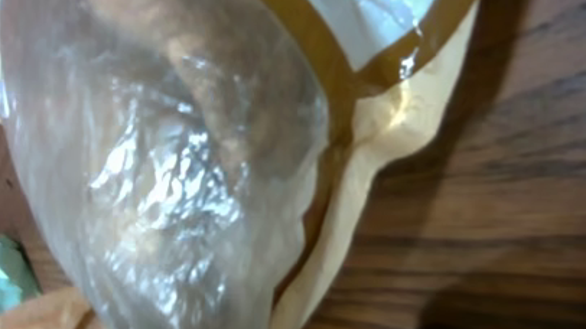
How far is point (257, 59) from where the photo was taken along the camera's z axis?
0.224 ft

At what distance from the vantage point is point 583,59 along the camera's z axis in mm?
64

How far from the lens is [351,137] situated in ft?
0.246

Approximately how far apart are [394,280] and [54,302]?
0.121 metres

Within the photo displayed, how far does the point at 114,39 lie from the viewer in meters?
0.069

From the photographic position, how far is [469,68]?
0.245 feet

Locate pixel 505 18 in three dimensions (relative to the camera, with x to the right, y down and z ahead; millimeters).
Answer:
(31, -21, 69)

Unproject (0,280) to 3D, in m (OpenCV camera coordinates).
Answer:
(-0.190, 0.076, 0.300)

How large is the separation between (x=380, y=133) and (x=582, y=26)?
30mm

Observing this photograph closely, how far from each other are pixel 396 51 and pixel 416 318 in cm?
5.7

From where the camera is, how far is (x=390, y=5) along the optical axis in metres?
0.066

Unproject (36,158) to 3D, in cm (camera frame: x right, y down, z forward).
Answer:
(-4.5, -0.1, 8.2)

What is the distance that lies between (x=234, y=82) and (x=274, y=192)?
1.7 cm

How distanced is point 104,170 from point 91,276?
0.74 inches

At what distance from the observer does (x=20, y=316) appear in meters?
0.154

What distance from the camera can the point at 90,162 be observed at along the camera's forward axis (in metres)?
0.072

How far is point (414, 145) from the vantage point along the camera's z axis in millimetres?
71

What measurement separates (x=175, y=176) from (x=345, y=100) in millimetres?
28
